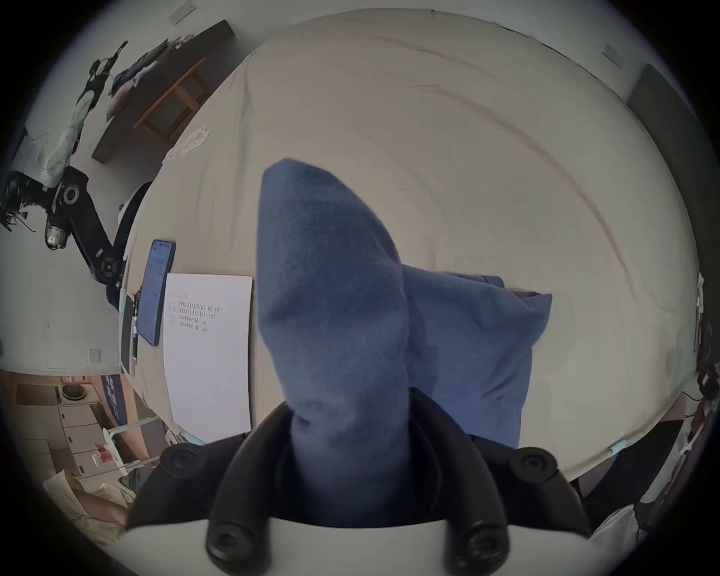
* **the spot at (195, 247) camera depth:** 22.0 centimetres
* **lens-to-spot at (368, 184) distance:** 19.7 centimetres
* **the spot at (421, 230) distance from lens:** 18.2 centimetres
* **range to the spot at (518, 201):** 17.2 centimetres
* **the spot at (471, 293) range from camera:** 15.7 centimetres
* **distance camera to the spot at (523, 271):** 16.3 centimetres
* **3D dist the spot at (523, 271) to the spot at (421, 230):** 10.7 centimetres
* **sensor-to-spot at (369, 129) distance:** 20.9 centimetres
